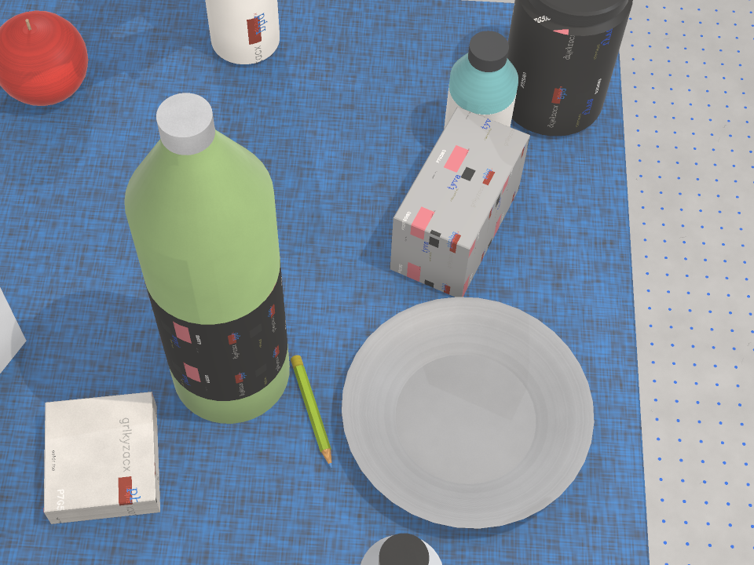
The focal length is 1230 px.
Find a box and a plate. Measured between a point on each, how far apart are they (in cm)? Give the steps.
Box: at (100, 457), depth ~ 86.1 cm
Plate: at (467, 412), depth ~ 90.9 cm
Difference in the image plane ~ 26.2 cm
Depth difference = 90.9 - 86.1 = 4.8 cm
Total distance = sqrt(difference in the image plane**2 + depth difference**2) = sqrt(26.2**2 + 4.8**2) = 26.6 cm
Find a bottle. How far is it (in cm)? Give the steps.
Position in the image: (211, 264)
Edge pixels: (144, 276), (278, 239)
Apparent size = sqrt((278 - 144)**2 + (276 - 239)**2) = 139 px
True size ~ 8.5 cm
Depth = focal length * true size / apparent size = 1230 * 8.5 / 139 = 75.2 cm
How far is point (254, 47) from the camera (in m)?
1.052
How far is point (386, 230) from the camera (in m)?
0.993
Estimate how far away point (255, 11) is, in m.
1.015
